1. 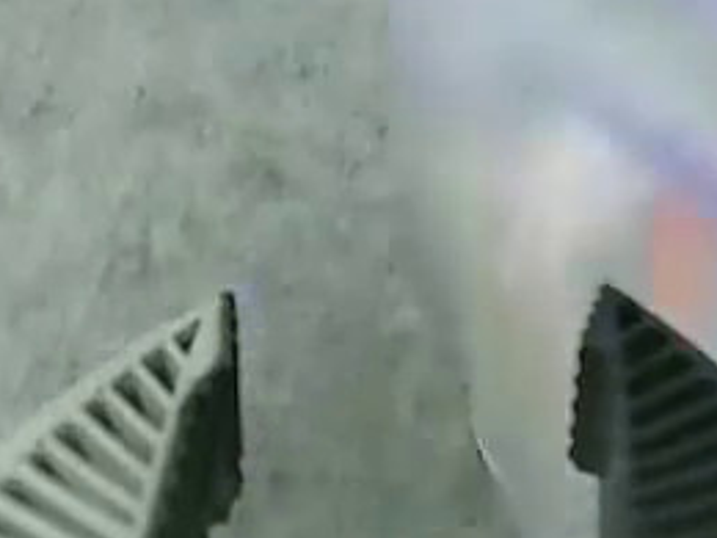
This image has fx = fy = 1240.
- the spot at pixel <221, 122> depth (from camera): 36 cm
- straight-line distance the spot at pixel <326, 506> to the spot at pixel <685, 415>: 21 cm
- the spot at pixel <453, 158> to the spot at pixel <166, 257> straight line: 10 cm
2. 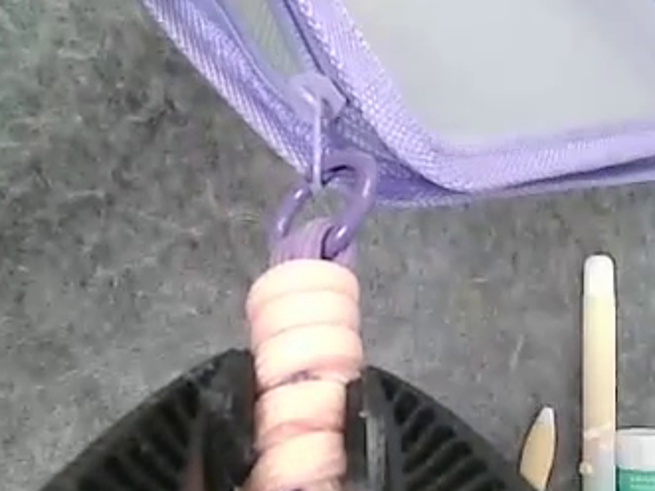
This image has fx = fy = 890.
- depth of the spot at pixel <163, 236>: 31 cm
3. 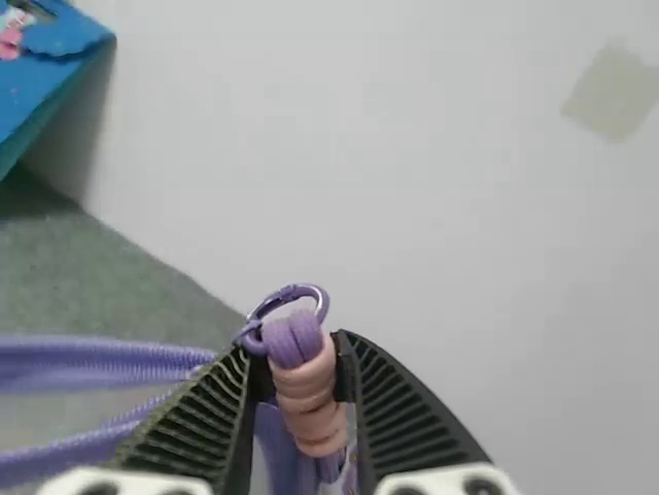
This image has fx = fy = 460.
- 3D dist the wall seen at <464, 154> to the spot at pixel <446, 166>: 2 cm
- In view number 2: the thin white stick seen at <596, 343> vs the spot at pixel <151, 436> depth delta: 22 cm
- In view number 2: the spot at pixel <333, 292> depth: 13 cm
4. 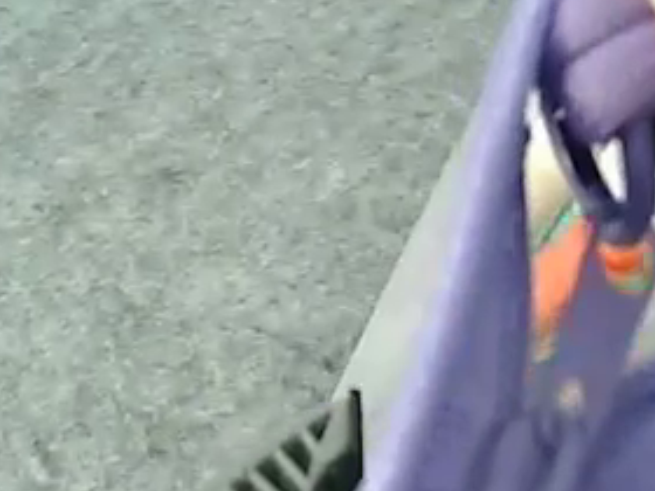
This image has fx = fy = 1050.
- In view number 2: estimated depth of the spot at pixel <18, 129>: 30 cm
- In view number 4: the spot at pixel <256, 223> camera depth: 34 cm
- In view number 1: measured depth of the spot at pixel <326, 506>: 32 cm
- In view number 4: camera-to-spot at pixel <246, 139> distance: 35 cm
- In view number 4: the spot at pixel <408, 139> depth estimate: 34 cm
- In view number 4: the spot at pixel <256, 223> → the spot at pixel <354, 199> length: 3 cm
